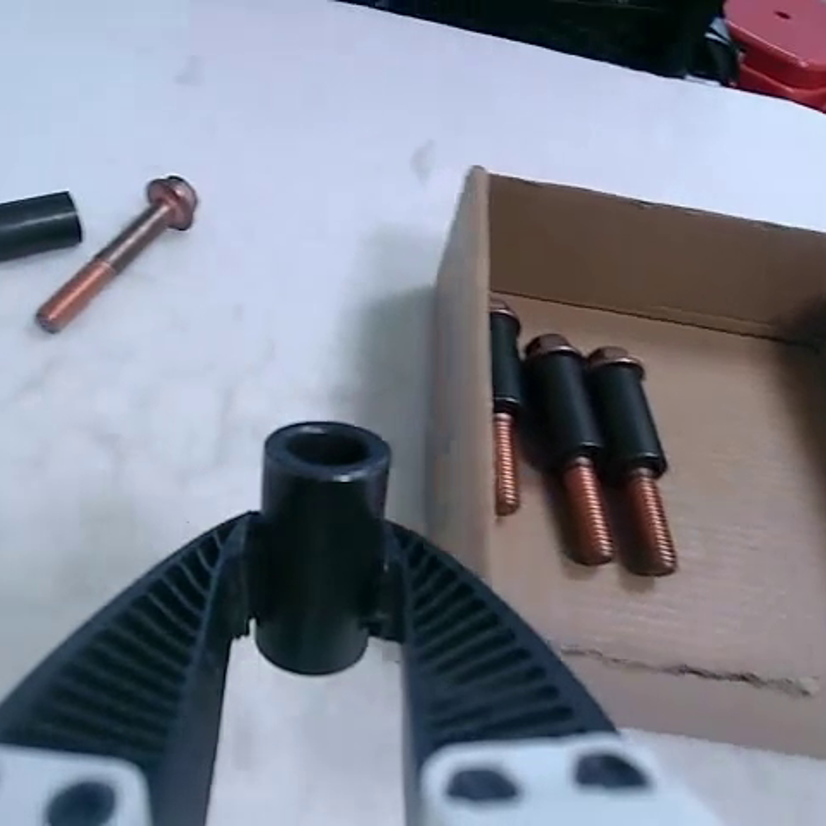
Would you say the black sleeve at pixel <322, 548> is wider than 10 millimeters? yes
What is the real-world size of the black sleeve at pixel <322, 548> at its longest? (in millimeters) 43 millimeters
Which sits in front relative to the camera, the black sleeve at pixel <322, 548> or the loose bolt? the black sleeve
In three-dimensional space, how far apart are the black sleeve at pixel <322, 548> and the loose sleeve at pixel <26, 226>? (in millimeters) 206 millimeters
